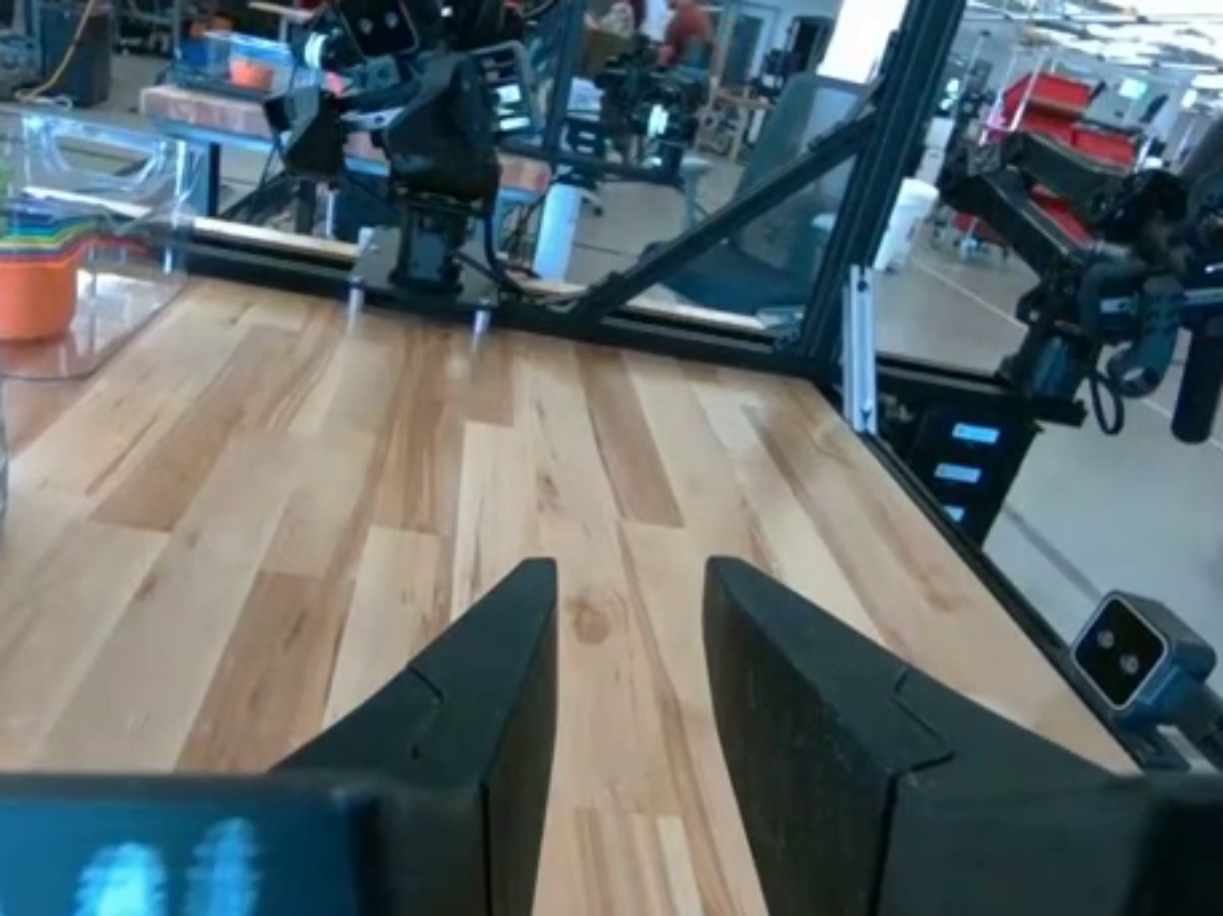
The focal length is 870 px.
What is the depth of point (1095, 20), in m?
3.938
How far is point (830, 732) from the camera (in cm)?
6.9
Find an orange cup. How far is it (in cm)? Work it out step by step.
Position in the image: (30, 279)
Endpoints: (36, 258), (45, 335)
Apparent size = sqrt((45 - 36)^2 + (335 - 258)^2) = 78 px
True size ≈ 4.9 cm
Depth = focal length * true size / apparent size = 870 * 4.9 / 78 = 54.7 cm
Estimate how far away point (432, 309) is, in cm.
75.1
